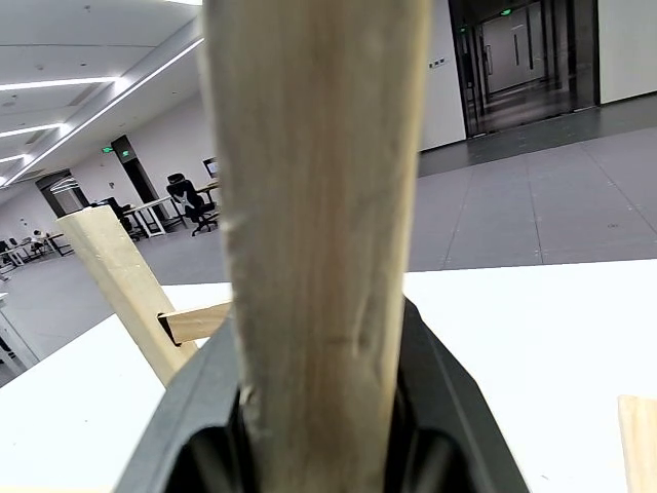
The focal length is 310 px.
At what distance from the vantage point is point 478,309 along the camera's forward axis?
1.126 ft

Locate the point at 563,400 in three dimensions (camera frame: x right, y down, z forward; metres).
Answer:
(0.173, 0.099, 0.228)

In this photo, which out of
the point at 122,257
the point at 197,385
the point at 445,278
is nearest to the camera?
the point at 197,385

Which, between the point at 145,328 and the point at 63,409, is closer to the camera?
the point at 145,328

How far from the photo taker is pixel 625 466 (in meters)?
0.18

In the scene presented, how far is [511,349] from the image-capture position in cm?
28.4

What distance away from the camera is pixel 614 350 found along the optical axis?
25.0 cm

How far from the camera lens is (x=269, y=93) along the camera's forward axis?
1.74 inches

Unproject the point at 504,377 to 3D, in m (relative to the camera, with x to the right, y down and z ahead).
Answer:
(0.149, 0.094, 0.261)

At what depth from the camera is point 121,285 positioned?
21.4cm

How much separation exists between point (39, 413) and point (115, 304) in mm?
394

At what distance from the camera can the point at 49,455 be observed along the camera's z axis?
1.152 ft

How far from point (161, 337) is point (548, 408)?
0.29m

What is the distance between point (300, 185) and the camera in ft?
0.16

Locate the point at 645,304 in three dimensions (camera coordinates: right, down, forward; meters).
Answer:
(0.289, 0.035, 0.279)

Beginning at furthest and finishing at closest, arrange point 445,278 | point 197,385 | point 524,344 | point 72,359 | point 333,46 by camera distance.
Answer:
point 72,359 → point 445,278 → point 524,344 → point 197,385 → point 333,46

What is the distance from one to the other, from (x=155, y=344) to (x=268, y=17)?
235 mm

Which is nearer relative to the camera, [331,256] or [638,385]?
[331,256]

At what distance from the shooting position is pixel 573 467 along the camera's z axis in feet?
0.62

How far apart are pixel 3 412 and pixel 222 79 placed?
70.1 centimetres

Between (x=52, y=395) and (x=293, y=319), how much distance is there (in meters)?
0.62

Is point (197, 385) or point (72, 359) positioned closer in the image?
point (197, 385)

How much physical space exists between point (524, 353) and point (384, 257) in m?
0.29
